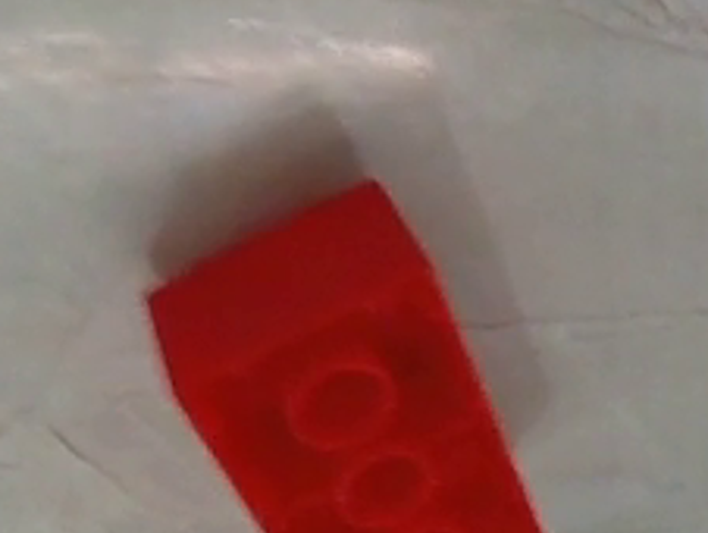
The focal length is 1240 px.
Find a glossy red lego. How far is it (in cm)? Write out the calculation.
Position in the image: (324, 377)
Opposite edges: (239, 494), (475, 376)
Apparent size = sqrt((475 - 239)^2 + (494 - 376)^2) = 264 px
Actual size ≈ 3.1 cm
Depth = focal length * actual size / apparent size = 1240 * 3.1 / 264 = 14.6 cm
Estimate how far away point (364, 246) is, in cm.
13.9
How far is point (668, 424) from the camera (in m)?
0.19
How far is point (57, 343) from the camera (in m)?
0.15
